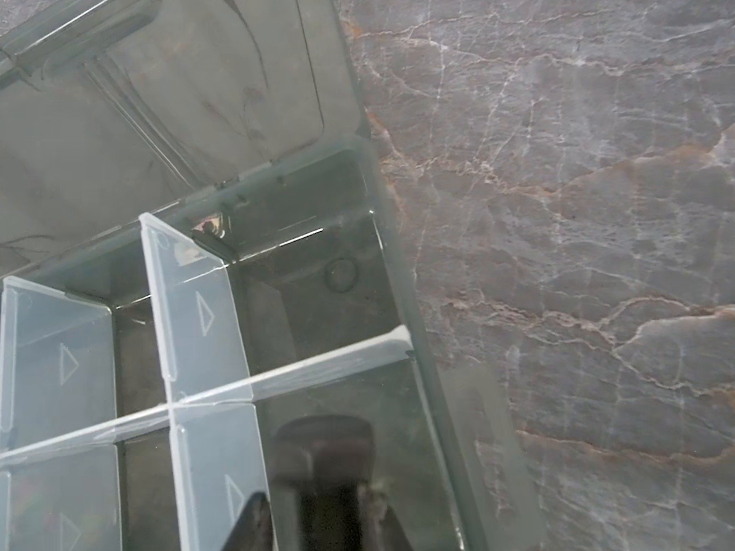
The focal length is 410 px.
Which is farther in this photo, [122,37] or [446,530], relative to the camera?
[122,37]

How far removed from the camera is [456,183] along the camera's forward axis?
7.06 inches

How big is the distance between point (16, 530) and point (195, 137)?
17.5 centimetres

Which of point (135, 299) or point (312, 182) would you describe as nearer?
point (312, 182)

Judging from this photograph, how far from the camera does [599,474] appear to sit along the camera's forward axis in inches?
5.71

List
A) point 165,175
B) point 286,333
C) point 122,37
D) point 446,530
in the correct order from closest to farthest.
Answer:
1. point 446,530
2. point 286,333
3. point 165,175
4. point 122,37

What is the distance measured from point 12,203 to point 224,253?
6.59 inches

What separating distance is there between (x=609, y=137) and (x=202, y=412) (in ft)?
0.57

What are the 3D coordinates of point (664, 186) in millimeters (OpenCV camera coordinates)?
(103, -29, 163)

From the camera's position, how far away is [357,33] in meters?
0.21

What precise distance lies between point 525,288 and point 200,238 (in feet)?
0.41

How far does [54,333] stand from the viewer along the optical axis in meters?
0.16

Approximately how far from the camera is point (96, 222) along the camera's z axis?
21.3cm

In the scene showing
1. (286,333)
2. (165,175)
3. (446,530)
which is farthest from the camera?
(165,175)

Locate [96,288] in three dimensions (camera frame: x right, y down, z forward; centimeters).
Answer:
(-12.3, 0.5, 17.4)

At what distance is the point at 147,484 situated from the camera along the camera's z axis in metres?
0.17

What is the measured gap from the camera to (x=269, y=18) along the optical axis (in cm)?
22.0

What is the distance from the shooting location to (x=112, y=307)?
19.2cm

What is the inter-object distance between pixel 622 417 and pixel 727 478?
1.14 inches

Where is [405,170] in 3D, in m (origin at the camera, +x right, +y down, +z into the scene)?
(0.015, -0.043, 0.186)

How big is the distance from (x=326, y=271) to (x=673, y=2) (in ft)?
0.55

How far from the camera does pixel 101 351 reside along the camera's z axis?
0.591 ft
